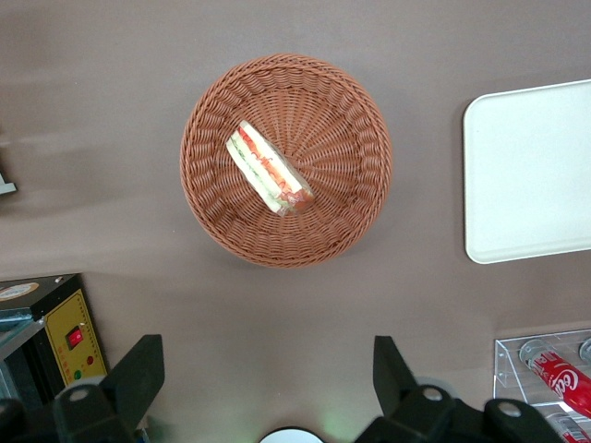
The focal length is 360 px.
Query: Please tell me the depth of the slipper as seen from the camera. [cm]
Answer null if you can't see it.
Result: null
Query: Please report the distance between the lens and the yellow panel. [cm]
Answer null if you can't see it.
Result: 51.1 centimeters
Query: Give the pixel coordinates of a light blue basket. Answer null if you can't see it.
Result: null
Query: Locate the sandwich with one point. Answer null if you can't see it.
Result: x=271, y=168
